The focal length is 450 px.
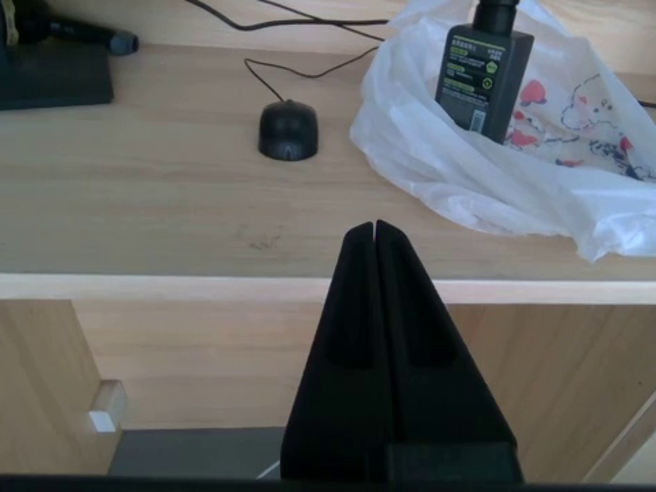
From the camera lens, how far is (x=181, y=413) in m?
1.041

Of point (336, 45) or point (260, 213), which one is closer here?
point (260, 213)

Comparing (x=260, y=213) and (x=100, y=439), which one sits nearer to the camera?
(x=260, y=213)

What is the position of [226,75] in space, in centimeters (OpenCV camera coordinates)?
(-11.5, -18.9, 49.6)

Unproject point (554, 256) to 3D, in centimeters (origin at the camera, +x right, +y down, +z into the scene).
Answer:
(13.8, 0.6, 26.6)

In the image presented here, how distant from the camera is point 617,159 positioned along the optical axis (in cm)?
36.5

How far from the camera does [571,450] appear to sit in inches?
17.54

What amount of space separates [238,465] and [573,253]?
3.108 feet

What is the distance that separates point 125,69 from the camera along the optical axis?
1.612ft

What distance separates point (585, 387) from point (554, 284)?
24.5 centimetres

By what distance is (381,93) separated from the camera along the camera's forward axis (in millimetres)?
328

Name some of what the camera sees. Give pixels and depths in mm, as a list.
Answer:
- bottle (480, 75): 345 mm
- bag (548, 137): 418 mm

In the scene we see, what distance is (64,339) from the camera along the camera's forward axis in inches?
30.95

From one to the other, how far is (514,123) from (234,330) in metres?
0.652

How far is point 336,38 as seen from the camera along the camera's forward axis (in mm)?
592

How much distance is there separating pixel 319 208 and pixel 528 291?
0.141 meters

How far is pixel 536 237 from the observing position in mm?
281

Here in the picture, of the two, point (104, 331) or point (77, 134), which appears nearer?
point (77, 134)
